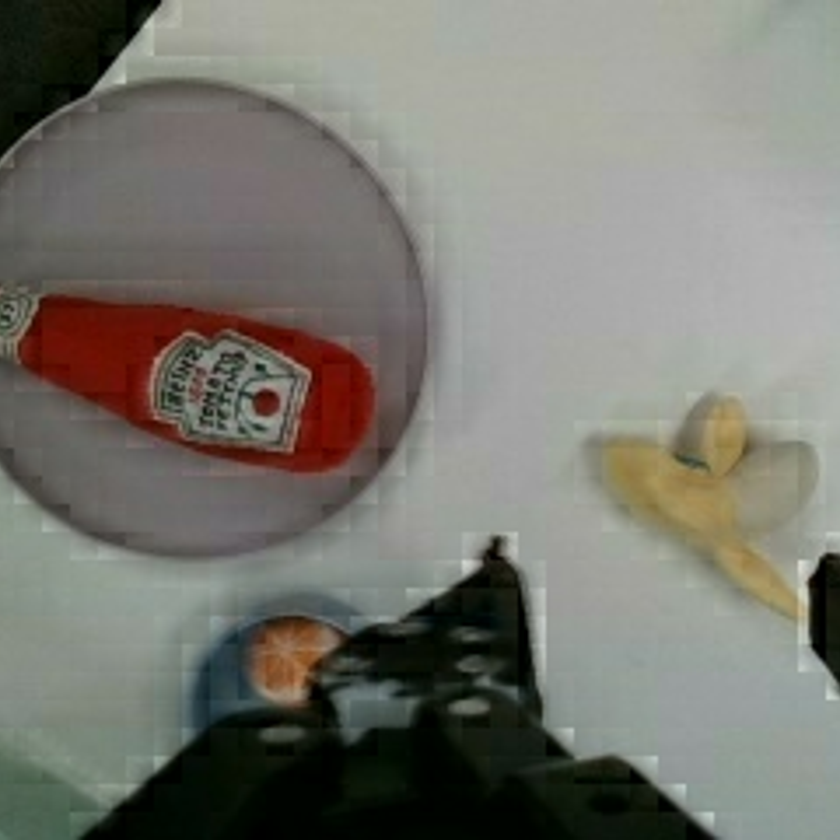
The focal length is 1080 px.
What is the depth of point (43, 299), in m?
0.544
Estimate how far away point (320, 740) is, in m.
0.103
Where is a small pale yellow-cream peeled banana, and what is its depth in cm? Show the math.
Position in the image: (705, 488)
Opposite edges: (685, 543), (756, 439)
Apparent size = sqrt((756 - 685)^2 + (543 - 439)^2) = 126 px
Actual size: about 6.8 cm
Depth = focal length * actual size / apparent size = 1080 * 6.8 / 126 = 58.3 cm
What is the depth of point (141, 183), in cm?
57.7
